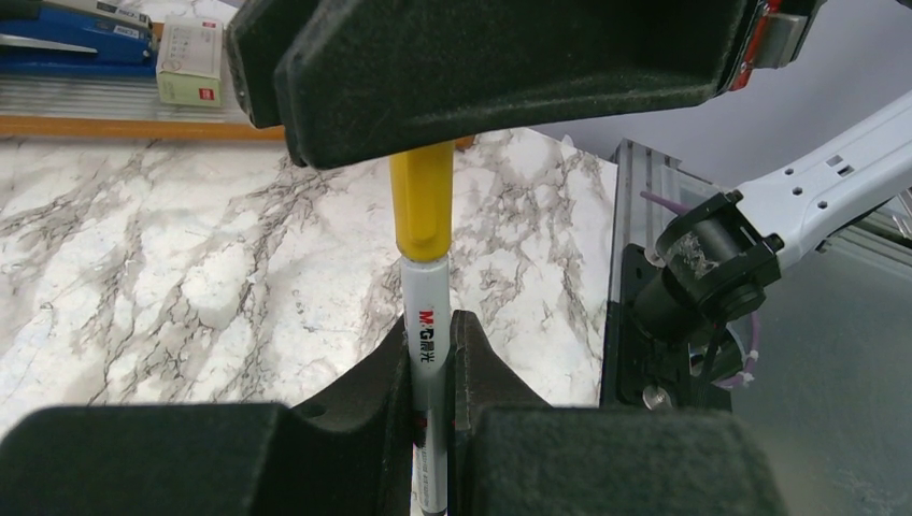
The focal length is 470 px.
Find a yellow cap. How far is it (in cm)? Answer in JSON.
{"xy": [423, 166], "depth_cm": 7.9}
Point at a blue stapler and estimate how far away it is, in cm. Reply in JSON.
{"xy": [65, 37], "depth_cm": 42.9}
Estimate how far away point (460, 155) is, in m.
0.556
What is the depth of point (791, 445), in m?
0.424
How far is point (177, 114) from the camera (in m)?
0.453
